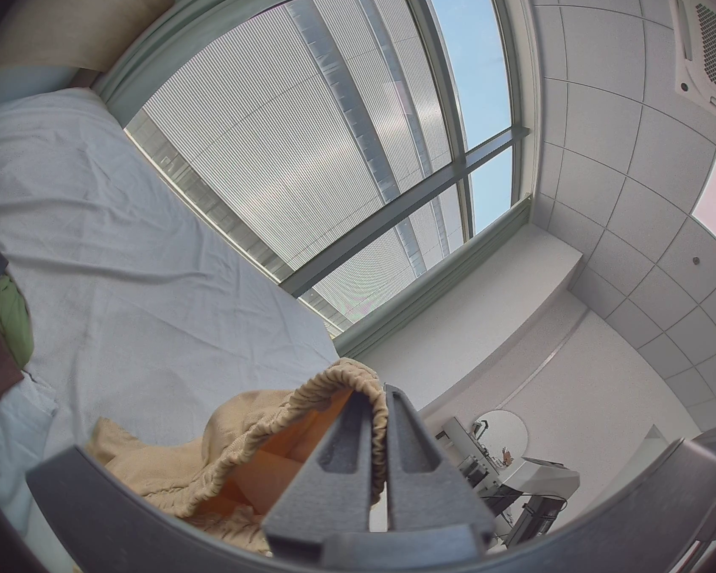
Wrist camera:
the point at [426, 301] distance from viewpoint = 2.11m
Distance (the point at [286, 332], the point at [211, 250]) = 0.51m
closer one (the point at [195, 260], the point at [355, 324]) = the point at [195, 260]
distance from the point at [355, 324] to the point at [426, 301] = 0.74m
the point at [488, 361] to the point at [195, 260] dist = 2.37m
the point at [211, 250] observed depth = 0.84m
